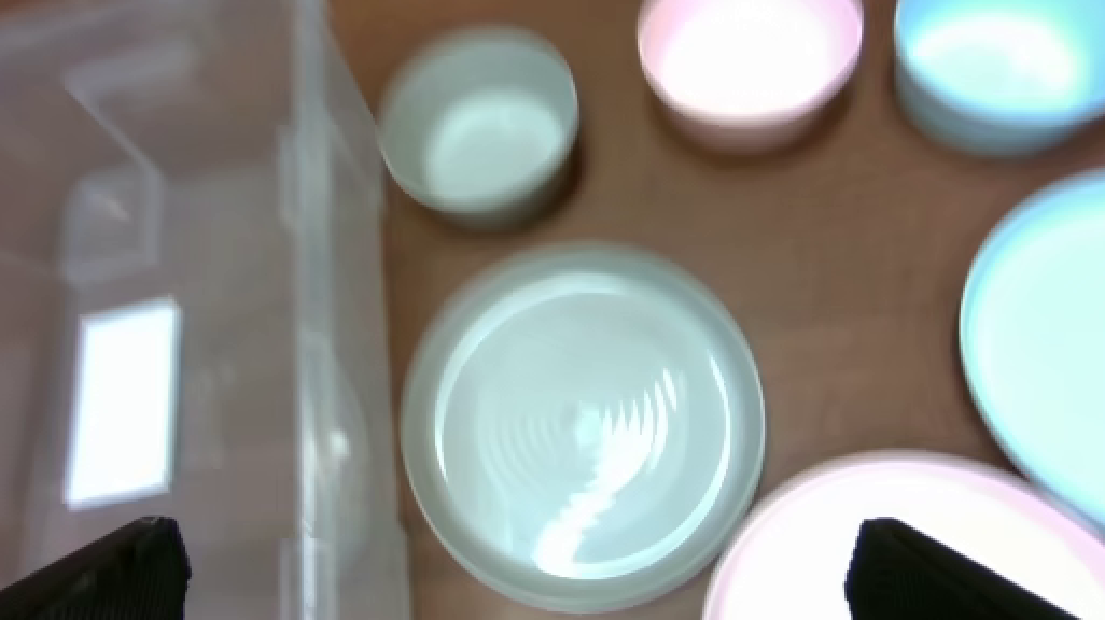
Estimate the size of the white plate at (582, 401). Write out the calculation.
Physical size ≈ 19.8 cm
Edges: (583, 246), (583, 610)
Apparent size = 610 − 246 = 364 px
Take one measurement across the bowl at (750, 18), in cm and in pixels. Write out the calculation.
Physical size ≈ 12.0 cm
Edges: (638, 46), (860, 46)
Apparent size = 860 − 638 = 222 px
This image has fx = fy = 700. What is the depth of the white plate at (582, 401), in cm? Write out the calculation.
Depth = focal length × physical size ÷ apparent size = 700 × 19.8 ÷ 364 = 38.1 cm
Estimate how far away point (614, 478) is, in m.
0.360
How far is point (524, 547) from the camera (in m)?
0.357
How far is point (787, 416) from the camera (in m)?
0.353
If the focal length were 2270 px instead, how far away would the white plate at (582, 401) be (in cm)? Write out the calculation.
Depth = focal length × physical size ÷ apparent size = 2270 × 19.8 ÷ 364 = 123.5 cm
